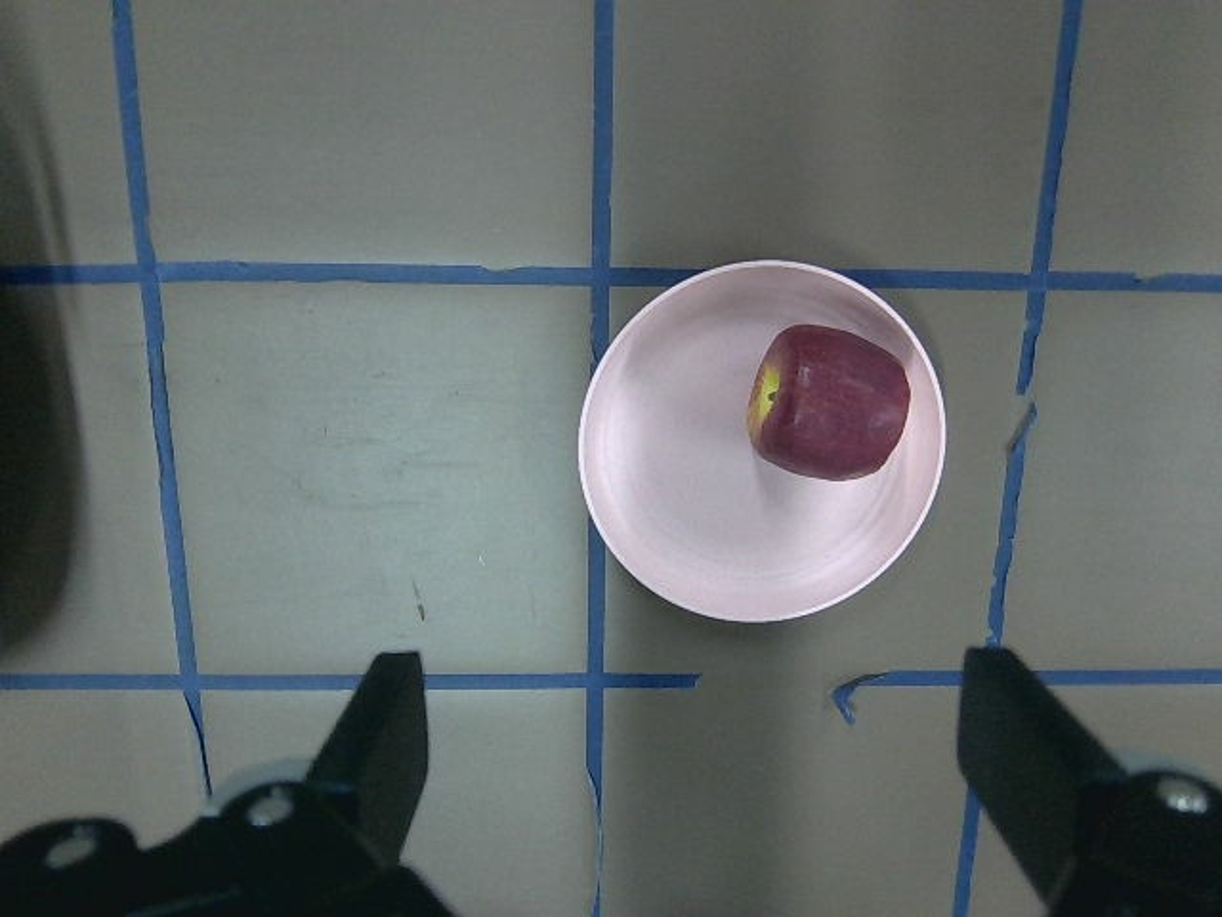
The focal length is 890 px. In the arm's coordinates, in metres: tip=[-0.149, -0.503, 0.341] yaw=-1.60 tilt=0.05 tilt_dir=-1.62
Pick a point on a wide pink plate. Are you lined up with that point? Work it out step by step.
Wide pink plate: pixel (669, 480)
Where the gripper would land: (629, 400)
Offset right in the picture ≈ 0.021 m
Offset up in the picture ≈ -0.046 m
Picture right, in the arm's axes = (cos(yaw), sin(yaw)) = (cos(-1.60), sin(-1.60)) = (-0.029, -1.000)
Picture up, in the arm's axes = (-sin(yaw), cos(yaw)) = (1.000, -0.029)
Move = offset right * picture right + offset up * picture up = 0.021 * (-0.029, -1.000) + (-0.046) * (1.000, -0.029) = (-0.047, -0.020) m
New position = tip + move = (-0.149, -0.503) + (-0.047, -0.020) = (-0.196, -0.523) m
Distance to move = sqrt((-0.047)^2 + (-0.020)^2) = 0.051 m
Lined up (within 0.02 m)? 0.051 >= 0.02, so no
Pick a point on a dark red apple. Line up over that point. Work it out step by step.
Dark red apple: pixel (831, 402)
Where the gripper would land: (629, 400)
Offset right in the picture ≈ 0.092 m
Offset up in the picture ≈ 0.008 m
Picture right, in the arm's axes = (cos(yaw), sin(yaw)) = (cos(-1.60), sin(-1.60)) = (-0.029, -1.000)
Picture up, in the arm's axes = (-sin(yaw), cos(yaw)) = (1.000, -0.029)
Move = offset right * picture right + offset up * picture up = 0.092 * (-0.029, -1.000) + 0.008 * (1.000, -0.029) = (0.005, -0.092) m
New position = tip + move = (-0.149, -0.503) + (0.005, -0.092) = (-0.144, -0.595) m
Distance to move = sqrt(0.005^2 + (-0.092)^2) = 0.092 m
Already lined up (within 0.02 m)? 0.092 >= 0.02, so no
